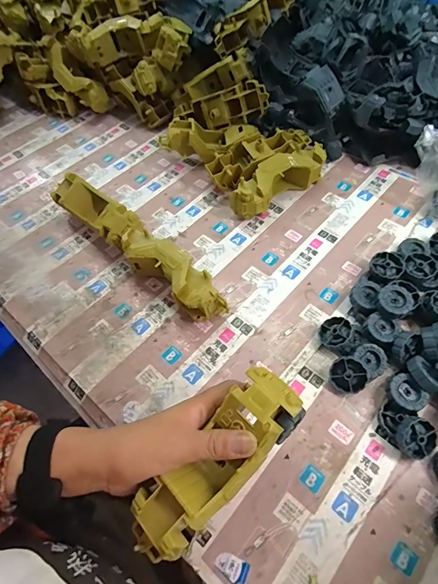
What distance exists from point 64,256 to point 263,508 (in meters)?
0.429

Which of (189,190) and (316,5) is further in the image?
(316,5)

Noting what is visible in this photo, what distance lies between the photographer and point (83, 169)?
0.644 m

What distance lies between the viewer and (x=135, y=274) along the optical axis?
49.2 centimetres

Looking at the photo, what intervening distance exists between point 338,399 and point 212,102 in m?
0.512

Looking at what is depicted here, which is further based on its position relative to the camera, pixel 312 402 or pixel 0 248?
pixel 0 248

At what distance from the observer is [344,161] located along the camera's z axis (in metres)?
0.586

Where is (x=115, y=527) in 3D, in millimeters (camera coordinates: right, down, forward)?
(-110, 251, 367)

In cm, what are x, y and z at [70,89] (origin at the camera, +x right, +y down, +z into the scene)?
(-30.4, -41.3, 70.5)

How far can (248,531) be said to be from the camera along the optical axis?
0.321 meters

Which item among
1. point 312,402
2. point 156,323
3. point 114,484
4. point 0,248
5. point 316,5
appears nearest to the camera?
point 114,484

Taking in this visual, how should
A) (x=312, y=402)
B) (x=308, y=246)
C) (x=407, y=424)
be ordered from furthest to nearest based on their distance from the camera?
(x=308, y=246)
(x=312, y=402)
(x=407, y=424)

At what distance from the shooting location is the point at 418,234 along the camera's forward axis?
1.605 ft

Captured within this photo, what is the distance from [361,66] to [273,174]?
0.227 meters

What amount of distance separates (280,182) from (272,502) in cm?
43.7

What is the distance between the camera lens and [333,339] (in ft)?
1.294

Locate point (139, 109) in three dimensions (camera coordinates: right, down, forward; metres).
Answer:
(-0.154, -0.354, 0.669)

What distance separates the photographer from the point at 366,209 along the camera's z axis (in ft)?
1.717

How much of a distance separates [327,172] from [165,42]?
1.147 feet

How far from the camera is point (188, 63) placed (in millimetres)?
661

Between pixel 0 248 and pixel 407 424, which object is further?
pixel 0 248

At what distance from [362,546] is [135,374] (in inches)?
11.14

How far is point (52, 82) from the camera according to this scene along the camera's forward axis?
2.379ft
